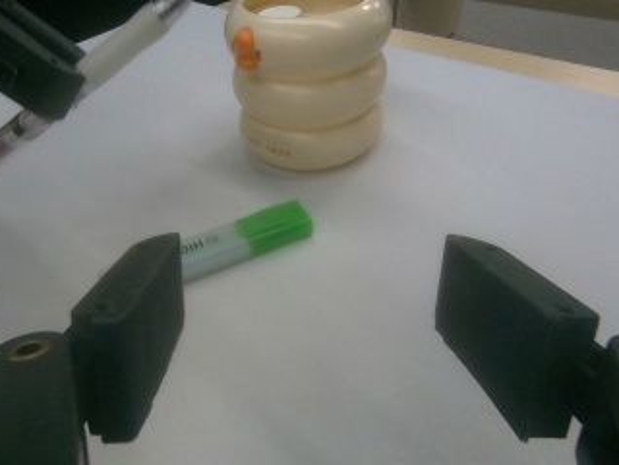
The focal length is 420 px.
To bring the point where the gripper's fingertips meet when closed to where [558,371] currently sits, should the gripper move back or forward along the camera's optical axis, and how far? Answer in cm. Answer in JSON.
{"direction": "back", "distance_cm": 4.0}

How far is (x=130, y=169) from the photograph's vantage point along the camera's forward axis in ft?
0.987

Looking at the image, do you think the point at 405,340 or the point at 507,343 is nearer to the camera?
the point at 507,343

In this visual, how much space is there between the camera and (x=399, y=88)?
37.5 cm

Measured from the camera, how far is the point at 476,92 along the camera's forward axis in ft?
1.196

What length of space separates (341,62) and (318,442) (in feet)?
0.633

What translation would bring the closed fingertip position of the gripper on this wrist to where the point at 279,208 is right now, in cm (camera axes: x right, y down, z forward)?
(-1.7, -2.1, 13.4)

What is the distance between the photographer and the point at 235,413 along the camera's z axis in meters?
0.176

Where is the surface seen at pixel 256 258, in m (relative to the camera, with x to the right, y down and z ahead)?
(-0.031, 0.015, 0.238)

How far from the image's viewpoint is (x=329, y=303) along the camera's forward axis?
21.5cm

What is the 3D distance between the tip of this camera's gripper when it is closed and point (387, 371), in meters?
0.101

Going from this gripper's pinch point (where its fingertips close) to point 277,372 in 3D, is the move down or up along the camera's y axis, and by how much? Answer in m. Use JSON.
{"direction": "down", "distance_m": 0.057}

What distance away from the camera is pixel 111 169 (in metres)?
0.302

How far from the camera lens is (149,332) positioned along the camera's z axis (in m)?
0.075

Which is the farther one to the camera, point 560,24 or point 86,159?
point 560,24

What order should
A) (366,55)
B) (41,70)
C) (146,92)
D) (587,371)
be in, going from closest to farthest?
(587,371), (41,70), (366,55), (146,92)

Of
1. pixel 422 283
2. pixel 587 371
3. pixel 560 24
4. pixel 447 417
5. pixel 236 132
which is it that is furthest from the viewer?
pixel 560 24

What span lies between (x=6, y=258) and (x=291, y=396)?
0.636ft

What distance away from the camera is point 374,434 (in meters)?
0.170

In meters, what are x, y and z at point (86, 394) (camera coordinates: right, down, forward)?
(-0.036, 0.026, 0.065)

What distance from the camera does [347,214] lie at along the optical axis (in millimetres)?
262

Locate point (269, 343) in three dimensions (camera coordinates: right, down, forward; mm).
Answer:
(-19, 53, 199)

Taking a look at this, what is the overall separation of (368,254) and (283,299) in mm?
55

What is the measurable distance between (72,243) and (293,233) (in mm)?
138

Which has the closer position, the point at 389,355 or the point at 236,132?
the point at 389,355

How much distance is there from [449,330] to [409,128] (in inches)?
10.02
